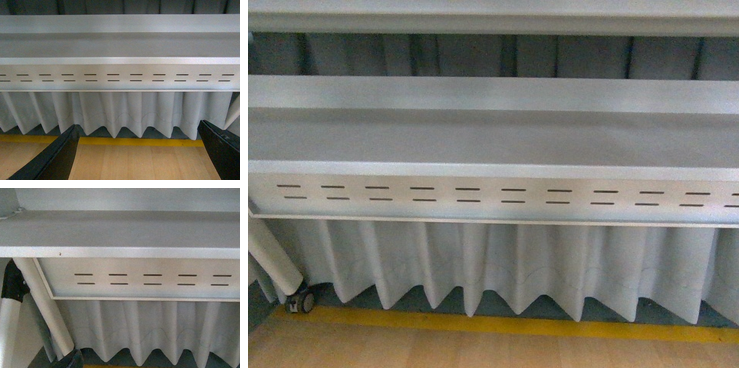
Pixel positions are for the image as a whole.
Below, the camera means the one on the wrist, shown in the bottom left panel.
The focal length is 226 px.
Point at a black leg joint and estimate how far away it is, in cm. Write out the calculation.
Location: (13, 280)
Opposite edges: (3, 279), (25, 282)
Span in pixels = sqrt((25 - 3)^2 + (282 - 279)^2) = 22 px
Actual span: about 4.9 cm
Depth = focal length * actual span / span in pixels = 226 * 4.9 / 22 = 50.3 cm
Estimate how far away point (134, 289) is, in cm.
61.5
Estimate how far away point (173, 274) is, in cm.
57.1
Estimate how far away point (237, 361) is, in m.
0.735
